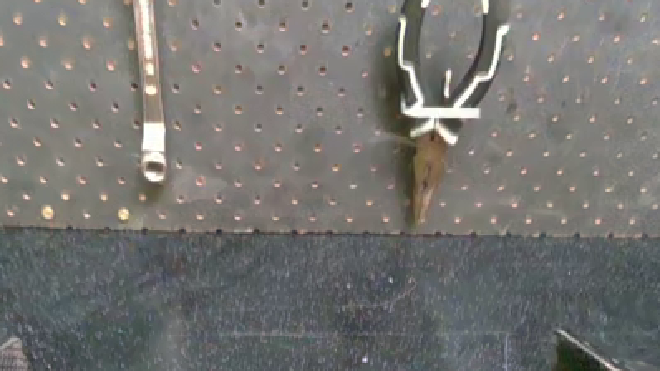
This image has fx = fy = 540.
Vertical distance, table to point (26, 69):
112 millimeters
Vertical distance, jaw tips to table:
155 millimeters
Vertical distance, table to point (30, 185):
33 millimeters
